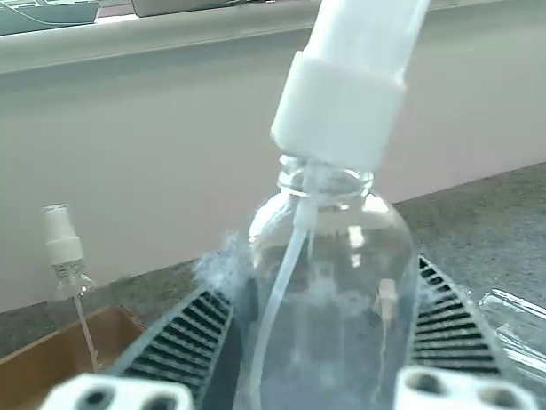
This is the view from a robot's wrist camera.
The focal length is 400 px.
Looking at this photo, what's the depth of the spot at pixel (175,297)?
approx. 41.7 cm
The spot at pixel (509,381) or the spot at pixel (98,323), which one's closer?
the spot at pixel (509,381)
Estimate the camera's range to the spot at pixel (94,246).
approx. 44.9 cm
